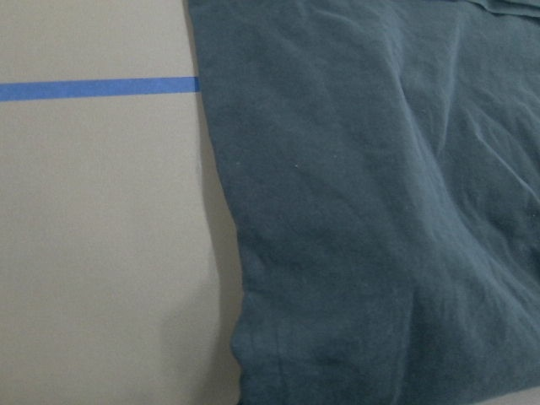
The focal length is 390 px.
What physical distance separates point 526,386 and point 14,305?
0.783ft

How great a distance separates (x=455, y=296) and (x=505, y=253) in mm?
57

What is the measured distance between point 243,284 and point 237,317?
0.048 ft

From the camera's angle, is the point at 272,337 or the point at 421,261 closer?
the point at 272,337

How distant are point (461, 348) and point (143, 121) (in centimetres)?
19.1

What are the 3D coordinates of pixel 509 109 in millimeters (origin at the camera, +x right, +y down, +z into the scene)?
(166, -66, 271)

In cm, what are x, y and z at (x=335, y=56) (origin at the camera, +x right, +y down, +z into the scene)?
(3.9, -8.9, 23.4)

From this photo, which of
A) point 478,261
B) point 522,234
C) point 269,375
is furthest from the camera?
point 522,234

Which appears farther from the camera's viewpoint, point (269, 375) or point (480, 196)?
point (480, 196)

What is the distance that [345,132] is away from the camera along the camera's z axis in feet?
0.690

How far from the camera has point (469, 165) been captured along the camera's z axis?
0.789 feet

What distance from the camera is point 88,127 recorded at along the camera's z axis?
0.614 feet

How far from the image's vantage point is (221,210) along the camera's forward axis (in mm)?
190

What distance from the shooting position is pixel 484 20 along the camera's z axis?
0.984 ft

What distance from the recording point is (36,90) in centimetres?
18.7

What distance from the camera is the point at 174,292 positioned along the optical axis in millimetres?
169

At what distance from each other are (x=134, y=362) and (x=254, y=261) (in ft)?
0.211

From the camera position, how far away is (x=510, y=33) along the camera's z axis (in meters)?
0.302

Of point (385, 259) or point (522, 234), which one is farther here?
point (522, 234)

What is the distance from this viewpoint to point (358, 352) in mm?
175

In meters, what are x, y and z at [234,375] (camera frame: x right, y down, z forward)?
(-0.015, 0.071, 0.164)

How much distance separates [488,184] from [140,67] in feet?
0.698

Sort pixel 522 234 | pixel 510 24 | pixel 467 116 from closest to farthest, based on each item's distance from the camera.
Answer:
pixel 522 234 < pixel 467 116 < pixel 510 24
